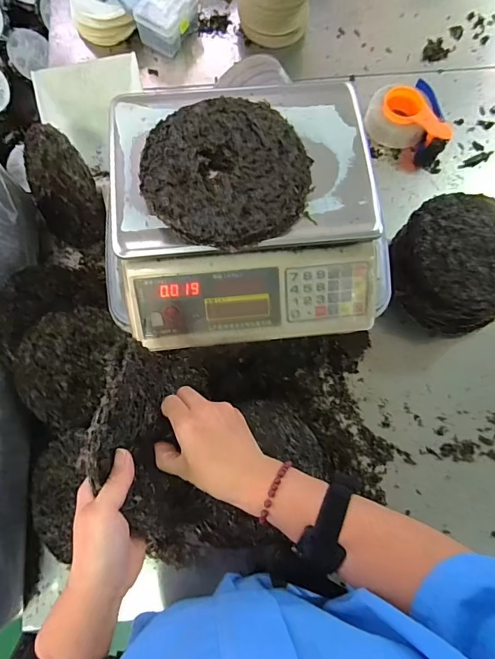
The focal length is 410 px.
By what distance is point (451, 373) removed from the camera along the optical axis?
29.68 inches

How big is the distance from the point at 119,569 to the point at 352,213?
43.8 cm

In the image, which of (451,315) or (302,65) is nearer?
(451,315)

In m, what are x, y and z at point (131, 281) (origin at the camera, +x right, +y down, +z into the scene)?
(-0.145, -0.060, 0.513)

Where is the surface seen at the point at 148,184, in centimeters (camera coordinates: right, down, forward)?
(-11.4, -16.7, 47.5)

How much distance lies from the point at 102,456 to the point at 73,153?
51.4cm

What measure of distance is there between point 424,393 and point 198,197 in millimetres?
526

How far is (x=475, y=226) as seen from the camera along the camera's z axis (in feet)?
2.155

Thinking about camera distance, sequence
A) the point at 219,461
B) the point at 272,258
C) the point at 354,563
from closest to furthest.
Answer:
1. the point at 354,563
2. the point at 219,461
3. the point at 272,258

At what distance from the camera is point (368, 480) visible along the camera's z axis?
69.6cm

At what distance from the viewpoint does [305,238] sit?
49.2 cm

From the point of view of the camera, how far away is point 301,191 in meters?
0.481

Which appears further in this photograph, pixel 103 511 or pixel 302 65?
pixel 302 65

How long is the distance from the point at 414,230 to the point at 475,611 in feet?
1.806

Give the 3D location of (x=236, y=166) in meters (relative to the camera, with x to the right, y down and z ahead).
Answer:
(-0.013, -0.196, 0.493)

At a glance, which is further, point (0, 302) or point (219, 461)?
point (0, 302)

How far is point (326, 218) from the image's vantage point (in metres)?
0.496

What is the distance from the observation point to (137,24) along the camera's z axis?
2.816ft

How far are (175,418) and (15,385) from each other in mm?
379

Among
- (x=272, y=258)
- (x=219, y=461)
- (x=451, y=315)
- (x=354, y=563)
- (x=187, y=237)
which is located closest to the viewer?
(x=354, y=563)

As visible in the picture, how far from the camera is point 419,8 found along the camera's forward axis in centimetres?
92.3

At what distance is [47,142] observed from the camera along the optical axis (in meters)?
0.677

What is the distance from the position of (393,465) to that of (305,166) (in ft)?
1.687
